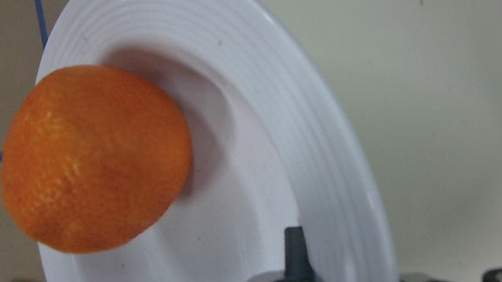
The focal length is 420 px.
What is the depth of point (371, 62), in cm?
19.9
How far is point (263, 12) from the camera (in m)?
0.118
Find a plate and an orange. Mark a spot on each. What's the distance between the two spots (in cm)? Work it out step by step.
Plate: pixel (205, 33), depth ~ 13.2 cm
Orange: pixel (97, 147), depth ~ 14.9 cm
Difference in the image plane ~ 5.7 cm
Depth difference = 14.9 - 13.2 = 1.7 cm
Straight-line distance = sqrt(difference in the image plane**2 + depth difference**2) = sqrt(5.7**2 + 1.7**2) = 5.9 cm
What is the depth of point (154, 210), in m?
0.167
